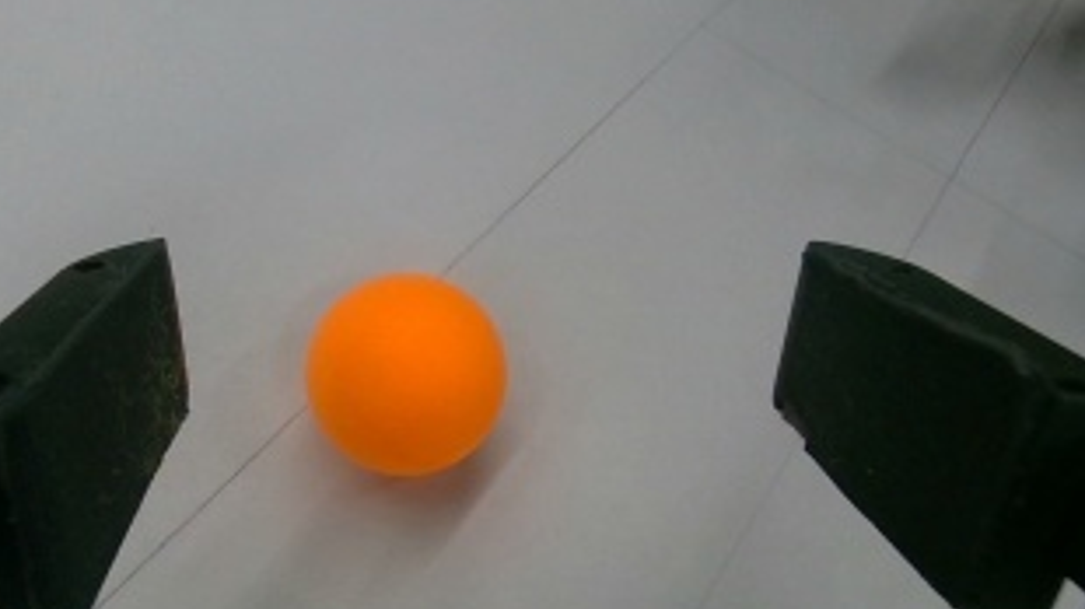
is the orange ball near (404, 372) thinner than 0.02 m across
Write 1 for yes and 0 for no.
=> 0
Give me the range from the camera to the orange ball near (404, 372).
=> 13.6 cm or so.
